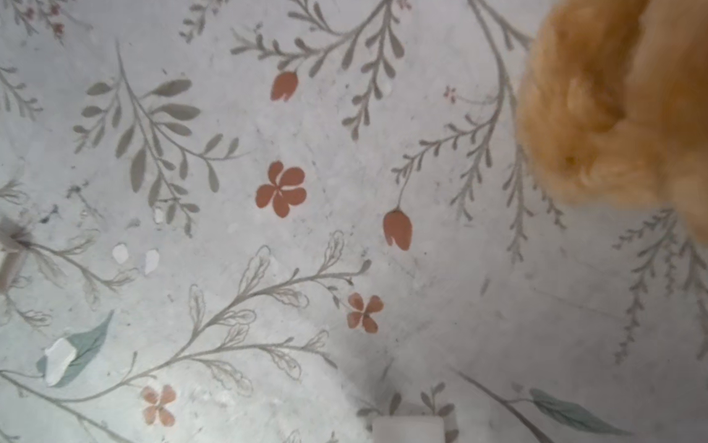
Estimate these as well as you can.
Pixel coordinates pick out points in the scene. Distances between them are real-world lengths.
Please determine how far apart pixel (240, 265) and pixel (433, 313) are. That's roughly 2.5 inches.
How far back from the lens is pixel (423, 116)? Looks like 5.3 inches.
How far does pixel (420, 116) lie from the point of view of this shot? The camera is 5.3 inches from pixel (420, 116).
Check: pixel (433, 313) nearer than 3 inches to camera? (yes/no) No
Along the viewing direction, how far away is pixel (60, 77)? The camera is 5.9 inches from pixel (60, 77).
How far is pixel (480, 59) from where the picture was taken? Pixel (480, 59) sits about 5.3 inches away.
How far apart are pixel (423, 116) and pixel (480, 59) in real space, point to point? The distance is about 0.9 inches.
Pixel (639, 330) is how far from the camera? That's 4.8 inches.
